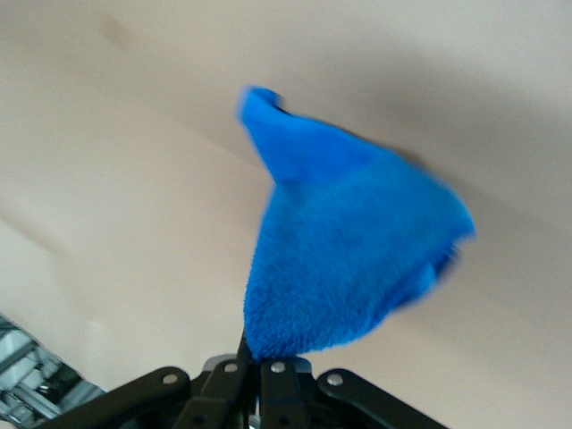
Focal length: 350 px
Q1. please estimate depth for the spot at (539, 399)
Roughly is fine.
A1. 14 inches

Q2. please estimate depth for the towel at (343, 268)
Roughly is fine.
A2. 8 inches

Q3. please estimate depth for the spot at (182, 316)
Roughly is fine.
A3. 21 inches

Q4. please estimate depth for the spot at (358, 236)
Roughly is fine.
A4. 9 inches

